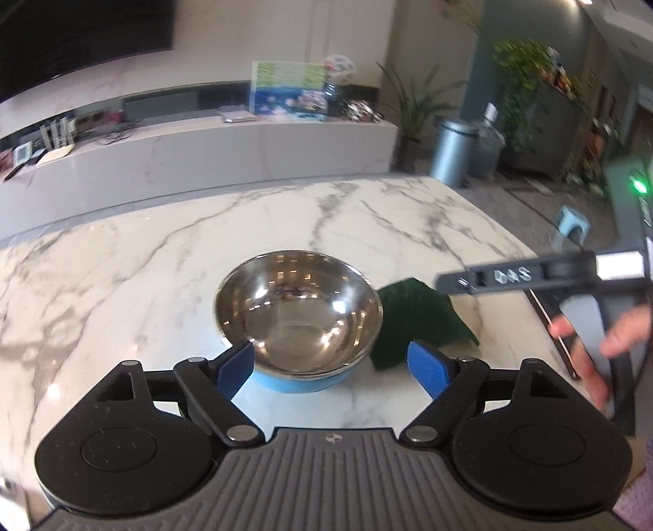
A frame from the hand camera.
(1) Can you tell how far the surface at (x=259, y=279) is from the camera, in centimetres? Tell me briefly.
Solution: Depth: 26.4 centimeters.
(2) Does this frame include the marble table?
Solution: Yes
